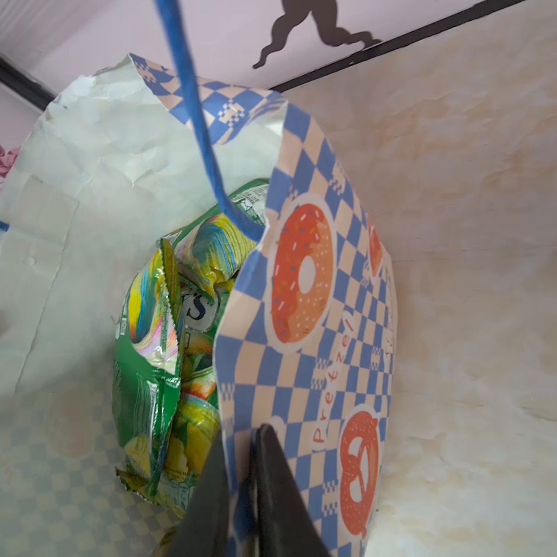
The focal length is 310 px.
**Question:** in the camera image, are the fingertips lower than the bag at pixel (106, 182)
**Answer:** Yes.

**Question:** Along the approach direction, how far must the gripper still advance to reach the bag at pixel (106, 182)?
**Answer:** 19.5 centimetres.

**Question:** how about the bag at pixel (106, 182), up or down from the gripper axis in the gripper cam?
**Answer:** Up.

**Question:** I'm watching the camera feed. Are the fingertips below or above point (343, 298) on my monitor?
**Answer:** Below.

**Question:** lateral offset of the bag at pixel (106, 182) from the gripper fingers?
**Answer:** Left by 11.6 centimetres.

